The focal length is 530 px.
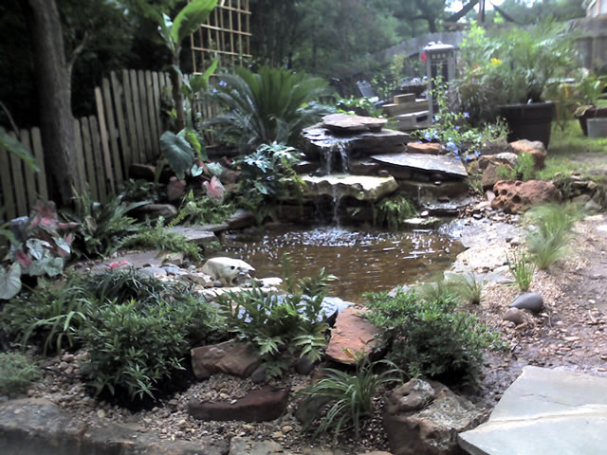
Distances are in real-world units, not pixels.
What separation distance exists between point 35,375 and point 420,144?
564 cm

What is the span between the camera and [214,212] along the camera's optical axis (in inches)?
233

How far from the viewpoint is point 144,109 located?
6812 millimetres

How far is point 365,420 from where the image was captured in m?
2.07

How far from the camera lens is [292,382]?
2324mm

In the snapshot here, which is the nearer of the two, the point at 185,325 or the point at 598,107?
the point at 185,325

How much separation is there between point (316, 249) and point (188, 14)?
3547 mm

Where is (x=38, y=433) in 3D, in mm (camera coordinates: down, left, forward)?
(813, 1045, 2092)

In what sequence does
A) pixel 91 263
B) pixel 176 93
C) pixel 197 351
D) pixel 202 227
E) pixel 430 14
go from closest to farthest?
pixel 197 351 < pixel 91 263 < pixel 202 227 < pixel 176 93 < pixel 430 14

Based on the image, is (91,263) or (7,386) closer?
(7,386)

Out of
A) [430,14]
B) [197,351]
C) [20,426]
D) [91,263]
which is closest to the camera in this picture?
[20,426]

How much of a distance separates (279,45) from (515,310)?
35.9 feet

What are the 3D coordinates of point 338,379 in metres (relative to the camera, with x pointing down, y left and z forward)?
(0.61, -0.14, 2.14)

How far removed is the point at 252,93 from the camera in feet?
23.5

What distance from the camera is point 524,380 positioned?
2.08 meters

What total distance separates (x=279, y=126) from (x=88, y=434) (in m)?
5.10

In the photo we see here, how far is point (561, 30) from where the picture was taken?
331 inches

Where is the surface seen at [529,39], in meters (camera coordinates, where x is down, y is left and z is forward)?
(-2.68, -3.22, 7.57)

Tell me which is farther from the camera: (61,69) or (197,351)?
(61,69)

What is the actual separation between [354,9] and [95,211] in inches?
395

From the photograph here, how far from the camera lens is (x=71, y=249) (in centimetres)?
439

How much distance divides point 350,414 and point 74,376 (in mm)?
1322

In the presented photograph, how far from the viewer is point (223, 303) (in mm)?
2619
